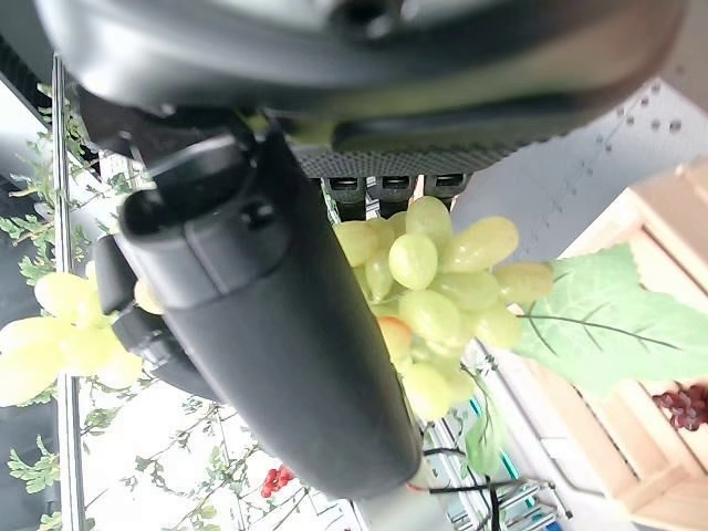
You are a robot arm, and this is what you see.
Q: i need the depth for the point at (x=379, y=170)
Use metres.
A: 0.093m
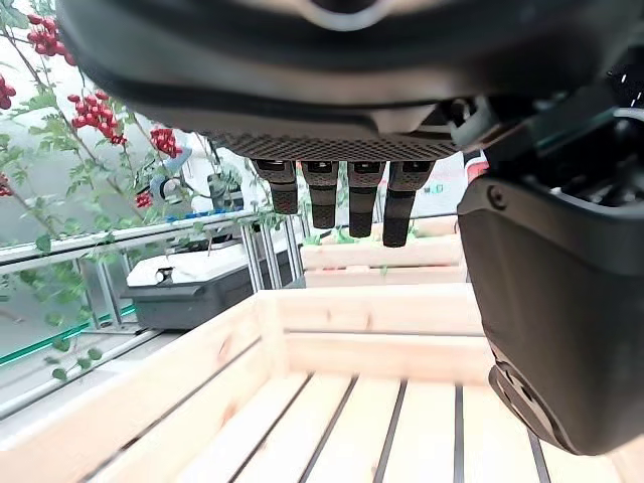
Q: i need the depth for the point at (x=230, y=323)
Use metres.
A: 0.407m
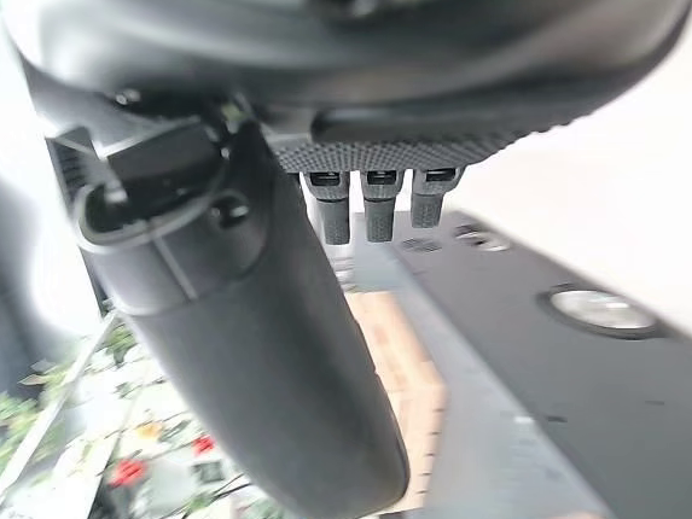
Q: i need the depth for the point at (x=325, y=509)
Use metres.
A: 0.081m
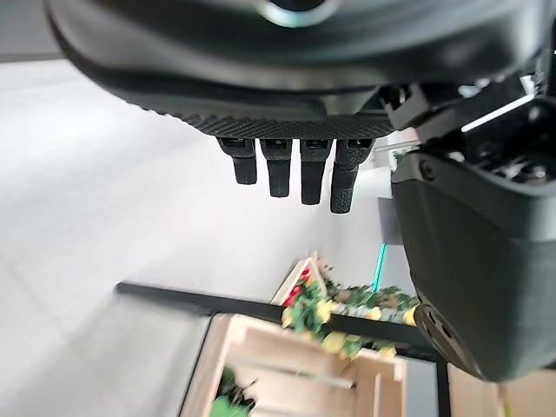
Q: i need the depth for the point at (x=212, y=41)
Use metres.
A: 0.046m
